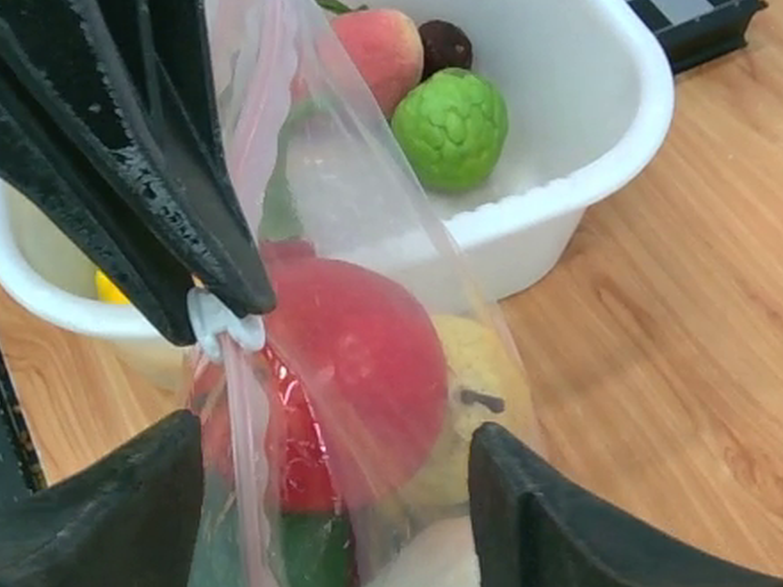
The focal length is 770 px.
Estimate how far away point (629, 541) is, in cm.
8.6
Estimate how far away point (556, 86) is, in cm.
46.1
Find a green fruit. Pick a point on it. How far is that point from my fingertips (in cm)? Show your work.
Where the fingertips would meet: pixel (333, 435), depth ≈ 14.9 cm
Green fruit: pixel (452, 111), depth ≈ 46.6 cm
Forward = object depth − fingertip depth = 46.6 − 14.9 = 31.7 cm
Right of the fingertips ≈ 6.0 cm
Down from the fingertips ≈ -16.0 cm
Distance = √(forward² + right² + down²) = √(31.7² + 6.0² + (-16.0)²) = 36.0 cm
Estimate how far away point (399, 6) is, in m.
0.539
